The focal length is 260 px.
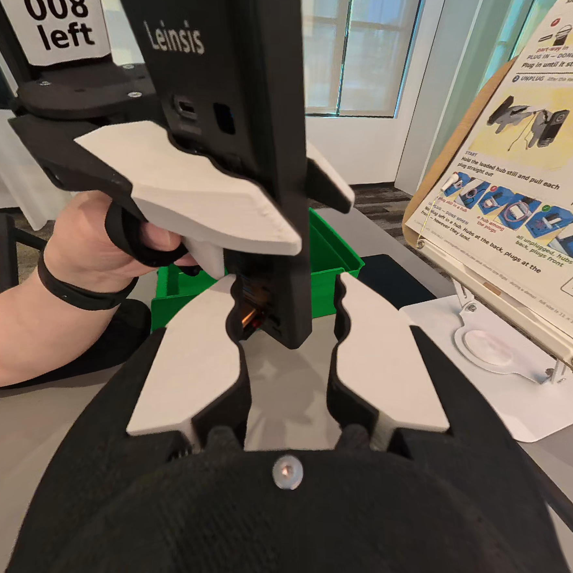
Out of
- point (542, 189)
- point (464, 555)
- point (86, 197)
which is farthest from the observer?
point (542, 189)

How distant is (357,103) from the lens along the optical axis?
9.066ft

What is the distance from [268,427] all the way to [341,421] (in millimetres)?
247

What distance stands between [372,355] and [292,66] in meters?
0.082

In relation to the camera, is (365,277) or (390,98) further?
(390,98)

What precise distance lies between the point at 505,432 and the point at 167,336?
9.7 cm

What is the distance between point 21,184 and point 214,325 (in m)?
2.890

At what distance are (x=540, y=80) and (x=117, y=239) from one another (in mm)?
405

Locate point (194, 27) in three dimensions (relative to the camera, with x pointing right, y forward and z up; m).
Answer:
(-0.021, 0.062, 0.060)

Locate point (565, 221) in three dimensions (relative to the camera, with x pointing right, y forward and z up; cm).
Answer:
(25.1, 23.1, 5.8)

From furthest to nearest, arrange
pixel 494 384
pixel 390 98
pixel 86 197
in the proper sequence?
pixel 390 98, pixel 494 384, pixel 86 197

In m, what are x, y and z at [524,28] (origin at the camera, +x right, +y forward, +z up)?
(2.593, 2.833, 2.805)

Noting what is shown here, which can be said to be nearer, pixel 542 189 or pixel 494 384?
pixel 542 189

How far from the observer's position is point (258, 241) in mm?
81

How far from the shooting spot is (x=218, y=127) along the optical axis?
7.9 cm

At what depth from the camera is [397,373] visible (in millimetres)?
74

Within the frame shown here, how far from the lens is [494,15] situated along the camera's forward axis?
7.727 feet

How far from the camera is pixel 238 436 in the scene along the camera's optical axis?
280mm

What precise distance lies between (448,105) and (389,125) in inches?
24.33

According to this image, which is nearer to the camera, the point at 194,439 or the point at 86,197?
the point at 194,439

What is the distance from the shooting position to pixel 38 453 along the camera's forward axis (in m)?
0.265

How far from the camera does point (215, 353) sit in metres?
0.082

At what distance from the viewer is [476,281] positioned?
27.4 cm
